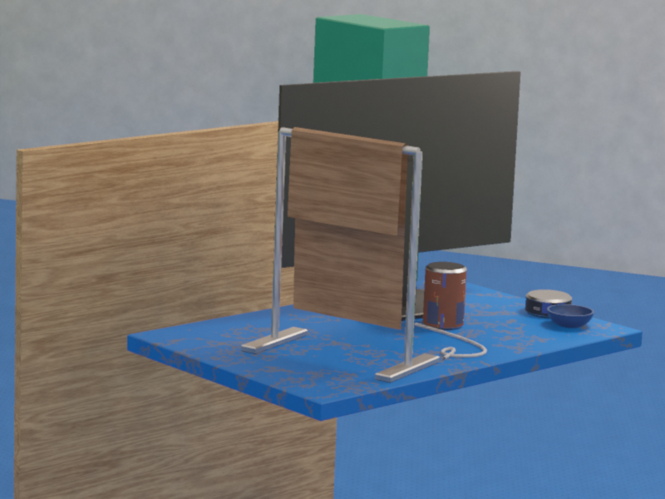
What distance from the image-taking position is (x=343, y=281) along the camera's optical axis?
12.225 feet

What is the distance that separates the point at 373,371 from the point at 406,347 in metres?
0.07

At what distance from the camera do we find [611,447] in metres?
5.59

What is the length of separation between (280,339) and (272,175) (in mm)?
677

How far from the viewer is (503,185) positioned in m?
4.16

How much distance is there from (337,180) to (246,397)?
36.07 inches

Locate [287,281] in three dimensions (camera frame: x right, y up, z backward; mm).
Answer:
(-92, -65, -4483)

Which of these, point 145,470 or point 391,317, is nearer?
point 391,317

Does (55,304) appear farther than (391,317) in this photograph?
Yes

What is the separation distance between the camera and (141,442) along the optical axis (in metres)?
4.30

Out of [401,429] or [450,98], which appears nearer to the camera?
[450,98]

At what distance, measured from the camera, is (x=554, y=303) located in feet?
13.27

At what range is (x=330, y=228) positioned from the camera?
3.72 m

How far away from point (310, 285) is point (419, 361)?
0.23 meters

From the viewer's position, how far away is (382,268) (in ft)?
12.07

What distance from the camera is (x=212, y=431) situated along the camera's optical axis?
4.42 meters

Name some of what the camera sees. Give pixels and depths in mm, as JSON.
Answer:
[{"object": "can", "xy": [445, 295], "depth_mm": 3924}]

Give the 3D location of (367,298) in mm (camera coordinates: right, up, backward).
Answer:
(59, -82, -3706)
